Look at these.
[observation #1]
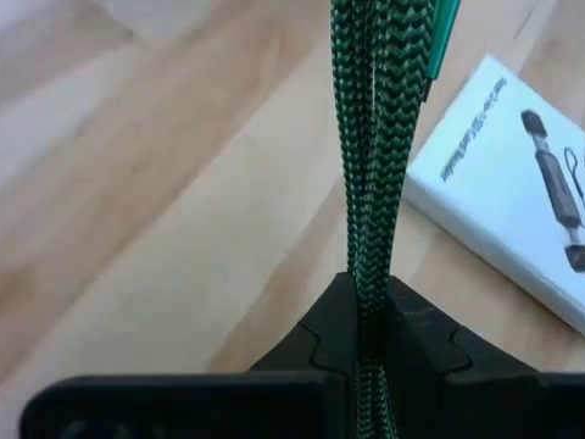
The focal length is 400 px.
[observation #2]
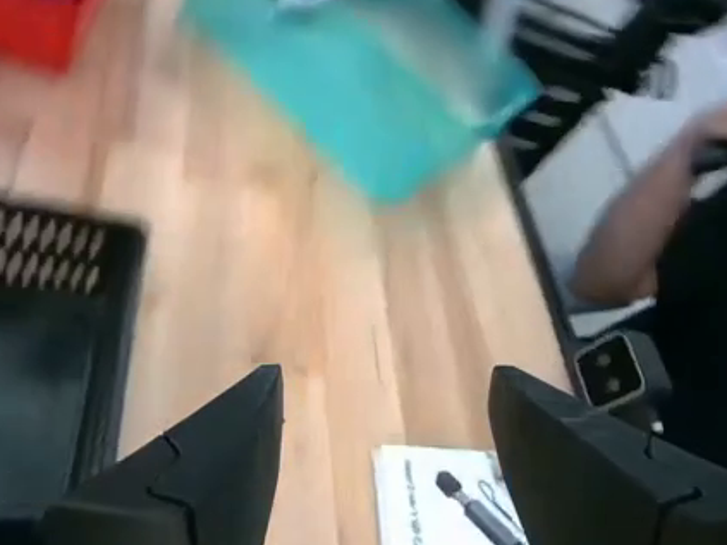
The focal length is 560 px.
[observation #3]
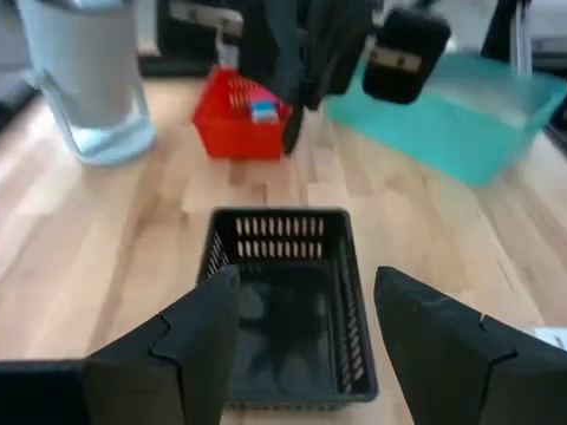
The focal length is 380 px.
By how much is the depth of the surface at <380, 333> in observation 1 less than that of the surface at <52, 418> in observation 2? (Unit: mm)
149mm
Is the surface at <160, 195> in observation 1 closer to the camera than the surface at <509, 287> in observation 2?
yes
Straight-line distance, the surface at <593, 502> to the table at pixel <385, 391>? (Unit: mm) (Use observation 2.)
256mm
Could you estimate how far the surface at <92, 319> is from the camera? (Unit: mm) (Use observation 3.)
297mm
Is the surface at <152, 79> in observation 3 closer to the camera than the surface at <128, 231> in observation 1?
no
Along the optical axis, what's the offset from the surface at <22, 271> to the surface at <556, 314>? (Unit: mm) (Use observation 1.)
28mm
